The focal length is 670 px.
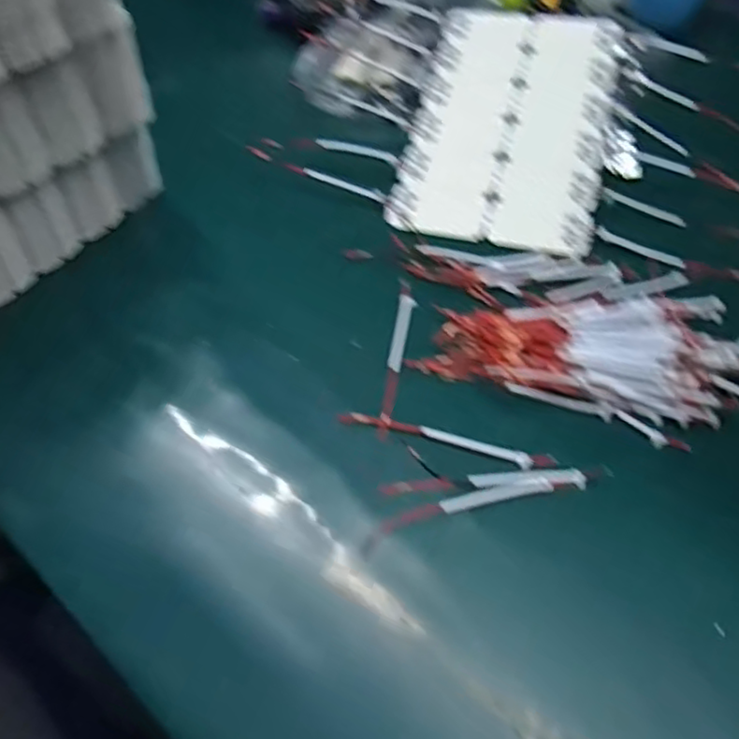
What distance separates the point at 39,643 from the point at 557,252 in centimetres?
77.2

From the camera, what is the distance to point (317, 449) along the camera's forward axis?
46.8 centimetres

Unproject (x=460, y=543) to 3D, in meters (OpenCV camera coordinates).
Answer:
(0.057, 0.109, 0.420)

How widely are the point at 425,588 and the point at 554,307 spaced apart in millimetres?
242

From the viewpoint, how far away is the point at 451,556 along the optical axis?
0.415 metres

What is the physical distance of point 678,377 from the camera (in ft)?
1.552

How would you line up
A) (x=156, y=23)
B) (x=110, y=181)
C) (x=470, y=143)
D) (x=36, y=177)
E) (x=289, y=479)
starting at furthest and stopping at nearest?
(x=156, y=23), (x=470, y=143), (x=110, y=181), (x=36, y=177), (x=289, y=479)

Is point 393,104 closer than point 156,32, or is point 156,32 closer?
point 393,104

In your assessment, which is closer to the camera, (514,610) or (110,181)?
(514,610)

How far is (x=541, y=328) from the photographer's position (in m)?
0.507

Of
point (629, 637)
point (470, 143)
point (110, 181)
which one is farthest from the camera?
point (470, 143)

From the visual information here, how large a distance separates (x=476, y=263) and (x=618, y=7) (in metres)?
0.446

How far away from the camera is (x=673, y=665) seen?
38.3 cm

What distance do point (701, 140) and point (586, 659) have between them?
49.5 centimetres

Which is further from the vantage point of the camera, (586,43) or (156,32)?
(156,32)

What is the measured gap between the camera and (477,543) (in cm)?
41.9

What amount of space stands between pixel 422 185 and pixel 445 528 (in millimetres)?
340

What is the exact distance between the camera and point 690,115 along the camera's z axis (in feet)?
2.090

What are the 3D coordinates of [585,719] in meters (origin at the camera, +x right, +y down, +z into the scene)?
(0.118, 0.192, 0.365)

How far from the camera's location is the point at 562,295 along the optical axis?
54.2cm

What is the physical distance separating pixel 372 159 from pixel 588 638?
459 millimetres

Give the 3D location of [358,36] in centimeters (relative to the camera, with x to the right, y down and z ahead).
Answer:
(-1.2, -37.6, 75.3)

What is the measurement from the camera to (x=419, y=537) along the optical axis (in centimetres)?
42.4
